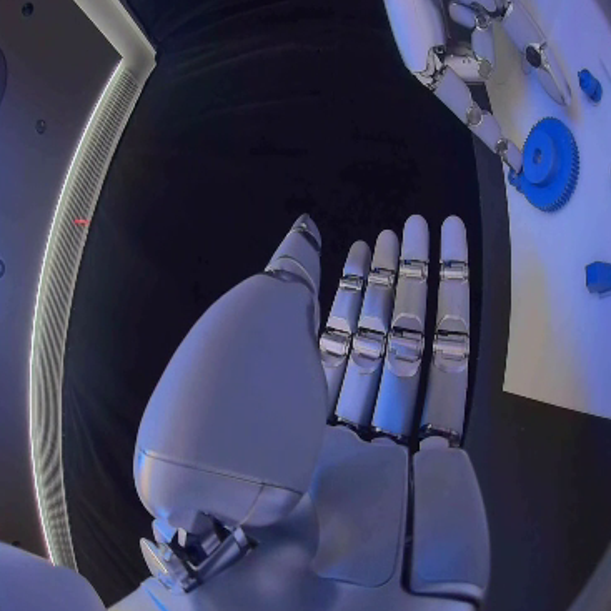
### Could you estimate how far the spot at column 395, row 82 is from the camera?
Around 559mm

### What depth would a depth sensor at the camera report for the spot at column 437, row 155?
Around 515mm

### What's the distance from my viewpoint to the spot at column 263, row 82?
Around 680mm

